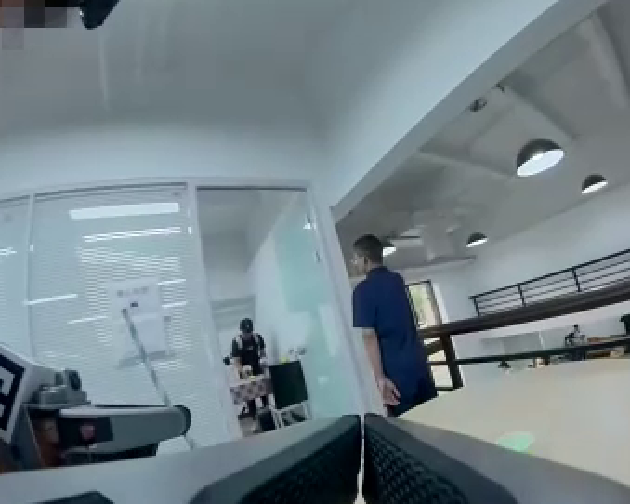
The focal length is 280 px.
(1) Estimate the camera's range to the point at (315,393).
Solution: Roughly 2.6 metres.
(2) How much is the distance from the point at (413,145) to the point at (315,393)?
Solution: Roughly 2.3 metres.
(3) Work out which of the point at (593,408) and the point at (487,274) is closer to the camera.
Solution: The point at (593,408).
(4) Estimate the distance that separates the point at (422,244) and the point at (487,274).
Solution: Roughly 3.3 metres.
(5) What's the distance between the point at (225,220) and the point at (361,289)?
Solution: Roughly 1.4 metres.
